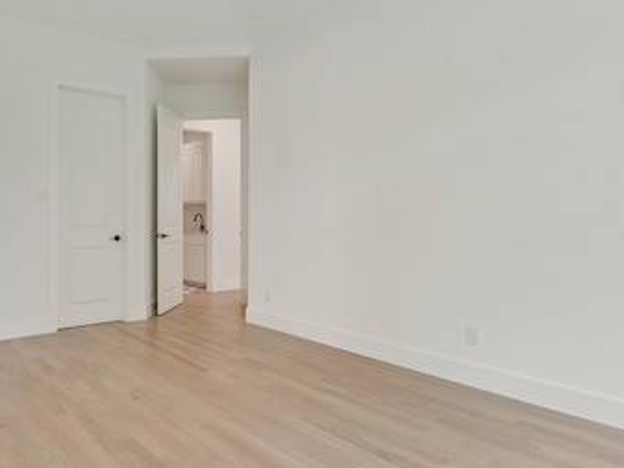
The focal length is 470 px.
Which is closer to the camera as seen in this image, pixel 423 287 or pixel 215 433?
pixel 215 433

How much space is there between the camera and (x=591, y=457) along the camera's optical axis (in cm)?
262

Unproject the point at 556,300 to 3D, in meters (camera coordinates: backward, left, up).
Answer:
(-3.20, -1.45, -0.40)

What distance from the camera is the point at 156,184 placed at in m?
5.13

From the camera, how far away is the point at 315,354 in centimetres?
410

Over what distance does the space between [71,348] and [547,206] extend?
376 centimetres

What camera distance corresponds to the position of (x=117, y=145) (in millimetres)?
4775

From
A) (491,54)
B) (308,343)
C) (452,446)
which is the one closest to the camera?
(452,446)

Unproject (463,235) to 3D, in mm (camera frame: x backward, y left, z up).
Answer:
(-3574, -1033, -7)

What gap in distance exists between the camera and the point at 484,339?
349 cm

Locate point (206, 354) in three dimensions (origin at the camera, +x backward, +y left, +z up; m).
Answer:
(-3.89, 0.92, -1.02)

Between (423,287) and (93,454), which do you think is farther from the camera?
(423,287)

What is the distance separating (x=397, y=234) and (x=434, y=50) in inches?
55.6

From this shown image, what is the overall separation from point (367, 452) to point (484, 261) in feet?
5.33

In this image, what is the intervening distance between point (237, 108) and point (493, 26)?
11.4ft

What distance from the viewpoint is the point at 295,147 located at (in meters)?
4.67

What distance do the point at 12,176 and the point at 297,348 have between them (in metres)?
3.06

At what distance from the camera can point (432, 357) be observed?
3731 mm

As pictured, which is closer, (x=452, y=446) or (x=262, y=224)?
(x=452, y=446)

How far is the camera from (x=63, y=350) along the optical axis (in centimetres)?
373

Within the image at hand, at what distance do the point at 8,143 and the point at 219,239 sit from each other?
3.73 m

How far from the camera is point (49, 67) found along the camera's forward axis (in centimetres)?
413

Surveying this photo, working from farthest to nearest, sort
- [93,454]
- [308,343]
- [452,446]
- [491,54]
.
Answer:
[308,343]
[491,54]
[452,446]
[93,454]
